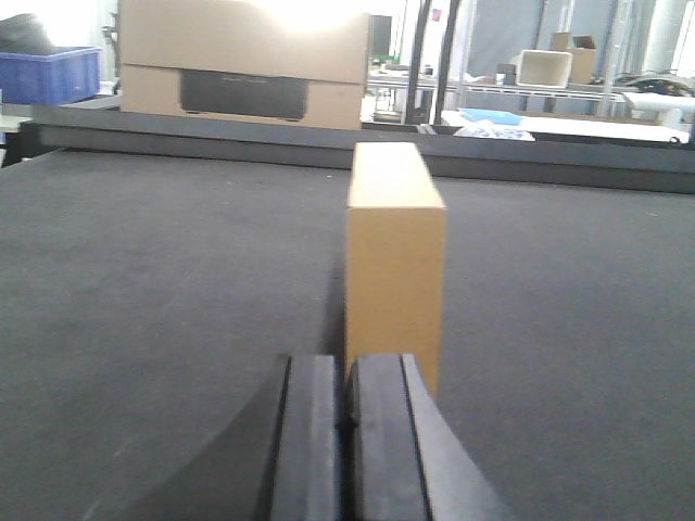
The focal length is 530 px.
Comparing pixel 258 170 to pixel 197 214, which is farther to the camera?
pixel 258 170

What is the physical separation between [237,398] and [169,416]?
0.045 m

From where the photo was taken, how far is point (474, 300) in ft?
1.779

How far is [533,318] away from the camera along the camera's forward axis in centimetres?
51.3

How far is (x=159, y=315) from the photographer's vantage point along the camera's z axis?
1.542ft

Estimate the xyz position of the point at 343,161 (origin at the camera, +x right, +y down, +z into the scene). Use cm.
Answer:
(0.7, -15.1, 104.9)

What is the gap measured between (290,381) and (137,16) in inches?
42.05

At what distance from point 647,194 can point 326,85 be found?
24.97 inches

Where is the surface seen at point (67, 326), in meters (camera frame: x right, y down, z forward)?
(-0.225, 0.072, 0.448)

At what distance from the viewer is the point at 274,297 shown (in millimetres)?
512

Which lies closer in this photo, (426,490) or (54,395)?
(426,490)

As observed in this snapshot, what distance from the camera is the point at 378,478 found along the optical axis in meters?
0.085

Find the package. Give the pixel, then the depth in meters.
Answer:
(396, 266), 0.293 meters

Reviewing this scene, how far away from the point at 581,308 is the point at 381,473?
508 millimetres

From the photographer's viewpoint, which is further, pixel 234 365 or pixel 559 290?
pixel 559 290

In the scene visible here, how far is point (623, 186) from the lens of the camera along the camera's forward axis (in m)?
1.060

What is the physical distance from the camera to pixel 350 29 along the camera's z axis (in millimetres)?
1005

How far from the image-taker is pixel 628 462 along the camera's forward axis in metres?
0.338
